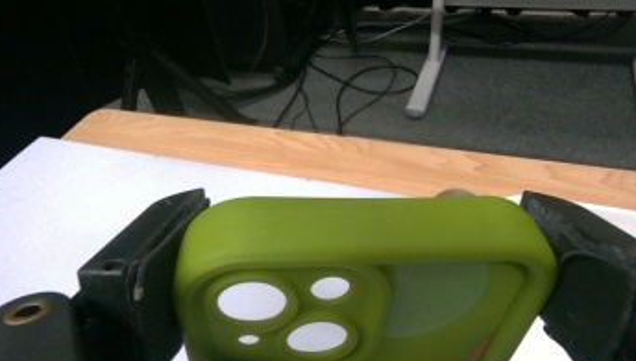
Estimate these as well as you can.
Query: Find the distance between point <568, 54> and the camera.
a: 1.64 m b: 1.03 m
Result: a
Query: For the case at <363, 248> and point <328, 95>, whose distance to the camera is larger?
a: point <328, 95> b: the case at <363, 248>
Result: a
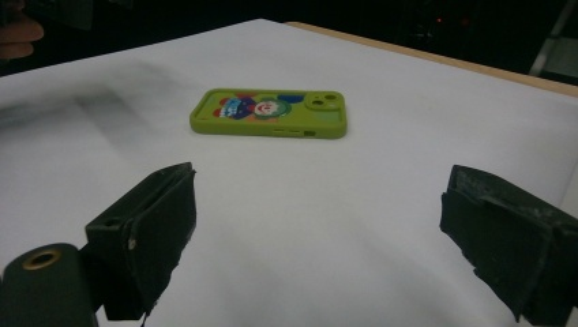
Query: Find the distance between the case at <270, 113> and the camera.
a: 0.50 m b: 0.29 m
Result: b
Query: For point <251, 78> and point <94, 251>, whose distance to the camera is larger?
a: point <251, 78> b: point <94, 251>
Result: a
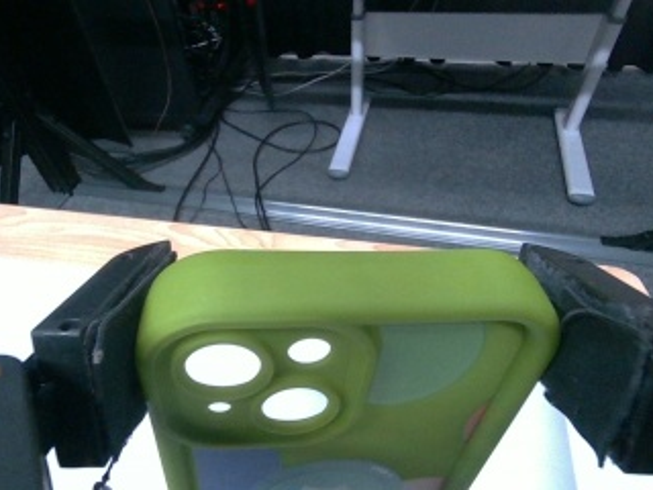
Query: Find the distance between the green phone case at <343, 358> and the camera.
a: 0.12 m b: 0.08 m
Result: b
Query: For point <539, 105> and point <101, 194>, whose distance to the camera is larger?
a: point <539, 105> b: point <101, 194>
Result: a
